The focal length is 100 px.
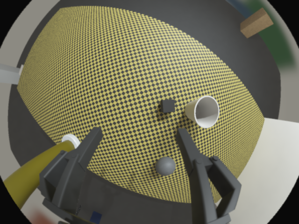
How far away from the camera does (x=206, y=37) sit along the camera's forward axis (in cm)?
116.3

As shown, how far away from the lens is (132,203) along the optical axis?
4.227 ft

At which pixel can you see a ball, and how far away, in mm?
[165, 166], 249 mm

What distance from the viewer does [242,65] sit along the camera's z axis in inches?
48.70

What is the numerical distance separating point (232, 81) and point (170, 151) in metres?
0.37

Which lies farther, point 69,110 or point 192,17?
point 192,17

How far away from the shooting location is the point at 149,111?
292 mm

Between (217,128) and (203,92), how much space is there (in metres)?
0.15

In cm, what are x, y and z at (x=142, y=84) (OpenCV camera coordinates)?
(-2.0, -8.1, 28.6)

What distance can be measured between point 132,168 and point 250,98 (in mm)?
616

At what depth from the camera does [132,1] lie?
103.2 centimetres

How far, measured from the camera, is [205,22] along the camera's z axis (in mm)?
1139

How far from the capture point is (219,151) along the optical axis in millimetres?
321

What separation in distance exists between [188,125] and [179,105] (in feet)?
0.23

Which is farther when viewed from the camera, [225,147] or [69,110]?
[225,147]

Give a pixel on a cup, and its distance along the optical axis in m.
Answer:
(203, 111), 0.280 m

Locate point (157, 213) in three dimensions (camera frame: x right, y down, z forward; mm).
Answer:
(162, 2140, 1349)

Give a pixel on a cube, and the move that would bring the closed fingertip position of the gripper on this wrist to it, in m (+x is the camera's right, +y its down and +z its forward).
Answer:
(167, 106), offset (0.060, -0.038, 0.156)

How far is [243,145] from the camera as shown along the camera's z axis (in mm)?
332
